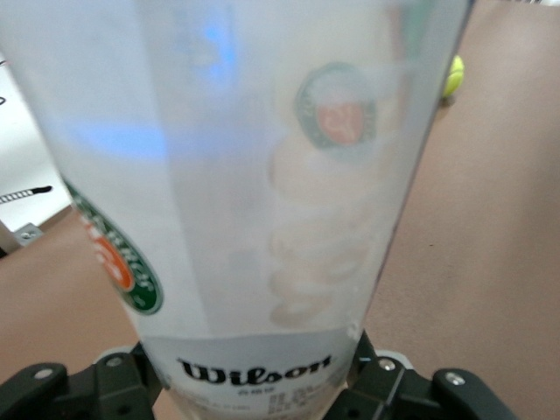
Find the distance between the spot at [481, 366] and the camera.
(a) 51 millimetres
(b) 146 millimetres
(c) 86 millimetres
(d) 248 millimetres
(d)
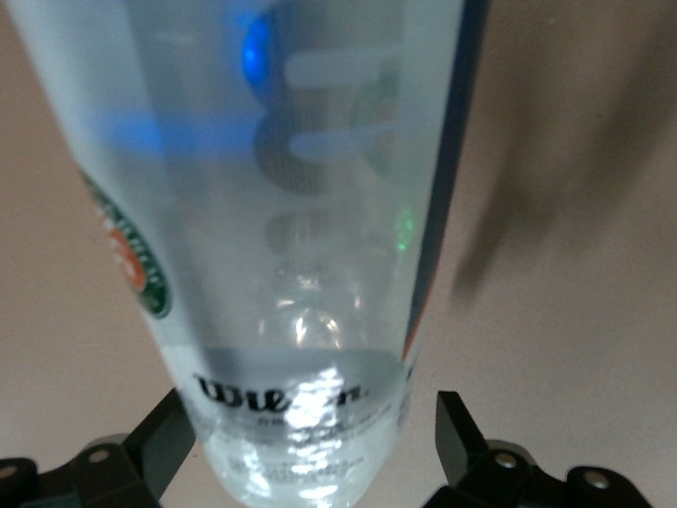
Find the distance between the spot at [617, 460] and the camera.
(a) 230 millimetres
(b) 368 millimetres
(a)
